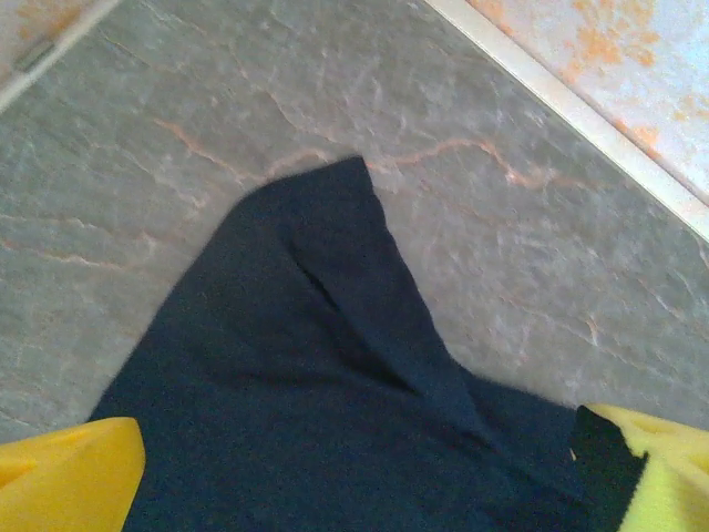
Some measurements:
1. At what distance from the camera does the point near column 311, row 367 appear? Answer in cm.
It's about 26.0 centimetres away.
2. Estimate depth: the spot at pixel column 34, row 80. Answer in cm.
That's 26.5 centimetres.
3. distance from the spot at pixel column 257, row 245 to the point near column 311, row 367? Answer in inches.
I get 3.2 inches.
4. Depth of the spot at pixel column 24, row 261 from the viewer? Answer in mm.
Maybe 252 millimetres.
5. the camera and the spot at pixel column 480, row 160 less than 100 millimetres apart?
No.
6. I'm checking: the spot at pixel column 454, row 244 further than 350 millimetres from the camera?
No.
